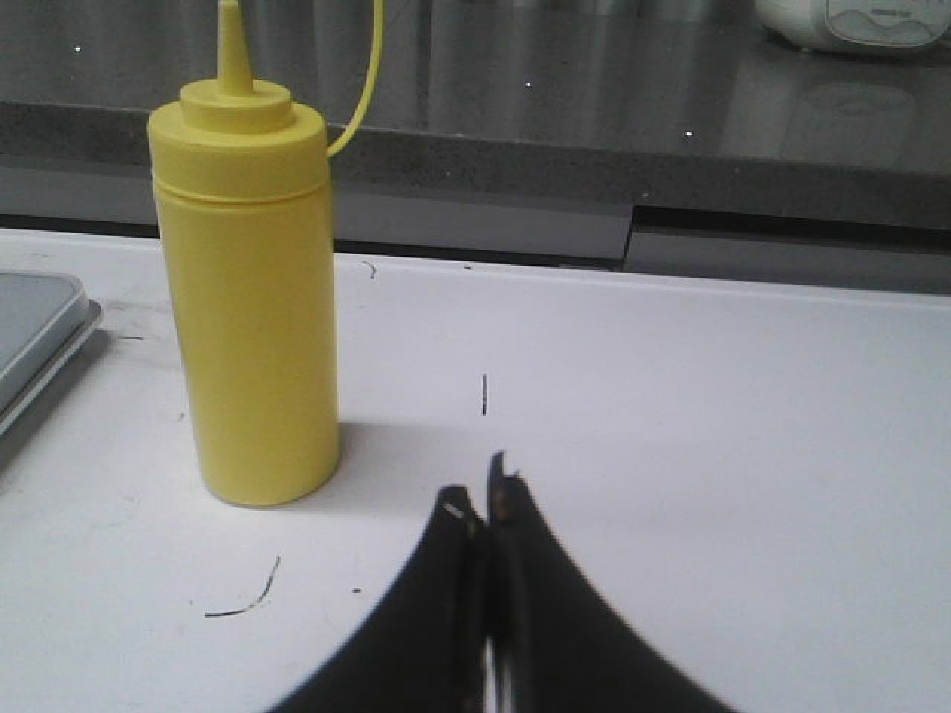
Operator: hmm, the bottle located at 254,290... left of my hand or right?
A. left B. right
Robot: A.
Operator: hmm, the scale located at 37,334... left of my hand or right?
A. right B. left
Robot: B.
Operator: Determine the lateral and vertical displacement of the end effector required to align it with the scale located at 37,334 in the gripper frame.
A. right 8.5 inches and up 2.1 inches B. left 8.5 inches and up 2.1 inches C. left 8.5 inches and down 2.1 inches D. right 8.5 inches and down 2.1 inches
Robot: C.
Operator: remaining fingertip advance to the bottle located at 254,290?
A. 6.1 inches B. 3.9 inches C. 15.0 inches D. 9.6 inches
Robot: A.
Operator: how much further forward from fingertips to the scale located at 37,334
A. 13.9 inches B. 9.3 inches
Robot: B.
